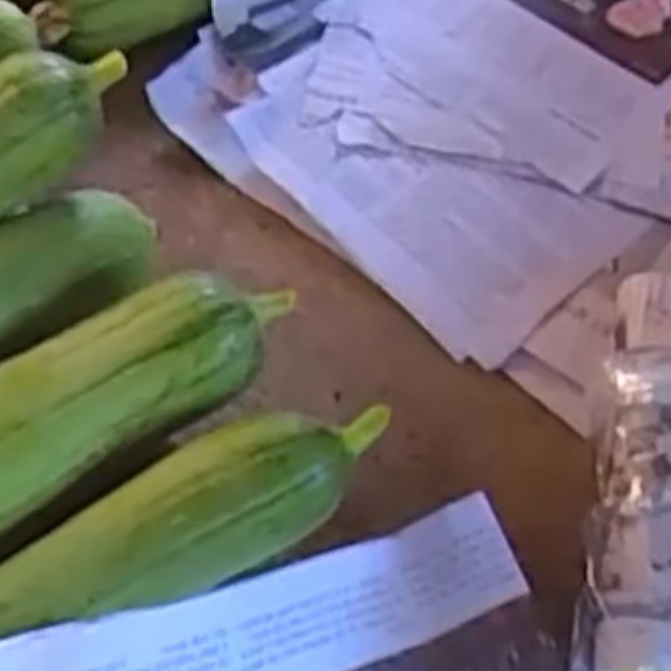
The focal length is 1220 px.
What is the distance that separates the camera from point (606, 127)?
670 mm

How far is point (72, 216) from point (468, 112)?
9.74 inches

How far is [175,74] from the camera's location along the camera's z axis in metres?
0.667

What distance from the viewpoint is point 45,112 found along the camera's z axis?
1.662 ft

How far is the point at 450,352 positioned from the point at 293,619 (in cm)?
16.8

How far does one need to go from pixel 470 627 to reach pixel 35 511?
7.28 inches

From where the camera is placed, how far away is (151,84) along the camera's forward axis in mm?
661

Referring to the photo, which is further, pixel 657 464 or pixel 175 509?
pixel 657 464

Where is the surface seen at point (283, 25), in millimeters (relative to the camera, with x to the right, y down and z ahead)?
(-30, -179, 703)

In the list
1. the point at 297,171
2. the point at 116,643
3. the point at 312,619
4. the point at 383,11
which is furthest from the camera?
the point at 383,11

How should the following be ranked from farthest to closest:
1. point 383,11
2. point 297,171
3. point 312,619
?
point 383,11, point 297,171, point 312,619

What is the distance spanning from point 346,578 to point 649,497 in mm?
131

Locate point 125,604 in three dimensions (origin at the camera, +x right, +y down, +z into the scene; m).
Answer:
(-0.076, 0.097, 0.436)

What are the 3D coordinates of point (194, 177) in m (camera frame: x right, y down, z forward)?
(-0.076, -0.085, 0.658)

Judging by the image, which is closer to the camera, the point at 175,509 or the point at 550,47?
the point at 175,509

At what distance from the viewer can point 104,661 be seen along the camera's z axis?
42.9 centimetres

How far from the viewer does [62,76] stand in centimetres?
51.0

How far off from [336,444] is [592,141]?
0.946 feet

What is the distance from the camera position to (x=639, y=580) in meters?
0.486

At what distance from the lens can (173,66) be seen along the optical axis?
0.668 metres

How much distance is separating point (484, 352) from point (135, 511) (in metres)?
0.219

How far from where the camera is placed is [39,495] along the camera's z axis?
454mm

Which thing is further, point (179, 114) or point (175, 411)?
point (179, 114)
